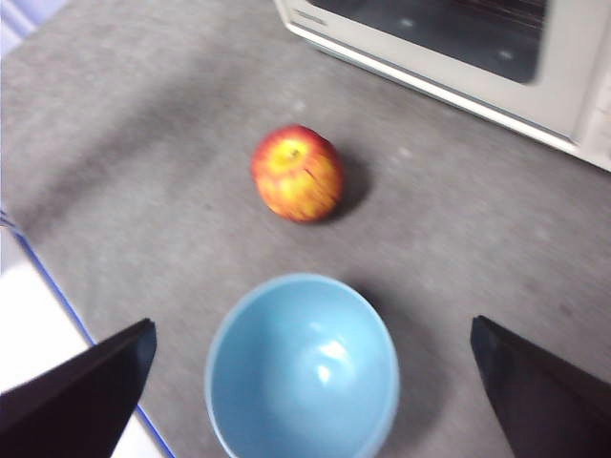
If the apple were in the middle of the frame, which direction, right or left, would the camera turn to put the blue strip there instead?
left
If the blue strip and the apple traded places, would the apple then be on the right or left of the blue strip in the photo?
left
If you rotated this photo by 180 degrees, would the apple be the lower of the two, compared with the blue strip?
yes
